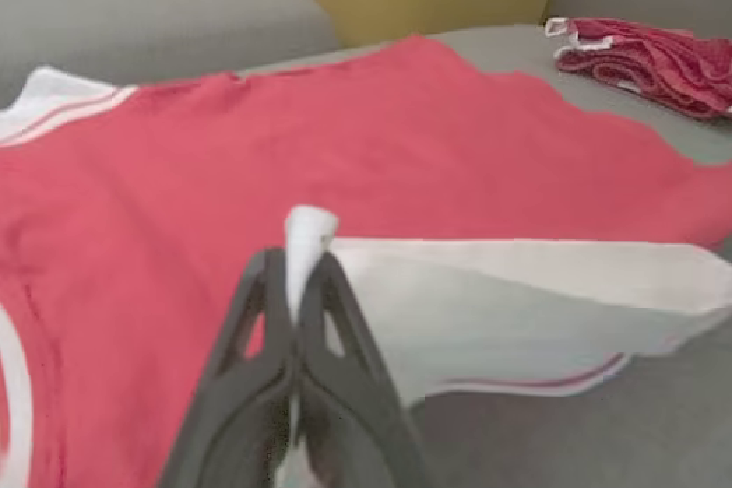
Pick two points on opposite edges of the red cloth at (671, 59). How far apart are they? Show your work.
Real size ≈ 5.3 cm
Edges: (664, 103), (677, 32)
Size in pixels = √((677 - 664)² + (103 - 32)²) = 72 px
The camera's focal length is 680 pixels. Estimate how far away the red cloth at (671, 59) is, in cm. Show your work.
Distance = focal length × real size / size in pixels = 680 × 5.3 / 72 = 50.1 cm
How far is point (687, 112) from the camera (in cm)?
50.2
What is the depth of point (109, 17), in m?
0.633
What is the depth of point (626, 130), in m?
0.440
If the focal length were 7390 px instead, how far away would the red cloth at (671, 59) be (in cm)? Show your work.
Distance = focal length × real size / size in pixels = 7390 × 5.3 / 72 = 544.0 cm
